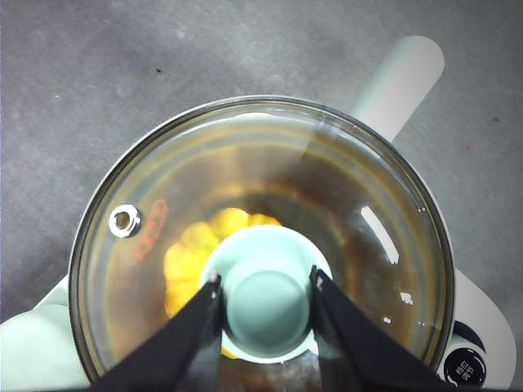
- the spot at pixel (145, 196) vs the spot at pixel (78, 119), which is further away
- That's the spot at pixel (78, 119).
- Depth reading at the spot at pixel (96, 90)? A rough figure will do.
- Estimated at 312 mm.
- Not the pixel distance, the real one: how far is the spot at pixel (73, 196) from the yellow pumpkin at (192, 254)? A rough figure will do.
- approx 190 mm
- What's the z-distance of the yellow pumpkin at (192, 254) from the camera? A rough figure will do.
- It's 156 mm away.
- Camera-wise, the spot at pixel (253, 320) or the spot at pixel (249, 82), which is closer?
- Going with the spot at pixel (253, 320).
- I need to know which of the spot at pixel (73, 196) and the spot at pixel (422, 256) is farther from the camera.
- It's the spot at pixel (73, 196).
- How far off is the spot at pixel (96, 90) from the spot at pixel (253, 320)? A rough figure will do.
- Best guess: 280 mm.
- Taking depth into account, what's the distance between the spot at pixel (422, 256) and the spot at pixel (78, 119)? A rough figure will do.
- approx 282 mm
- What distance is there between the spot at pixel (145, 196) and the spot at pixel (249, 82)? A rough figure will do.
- My estimate is 190 mm.
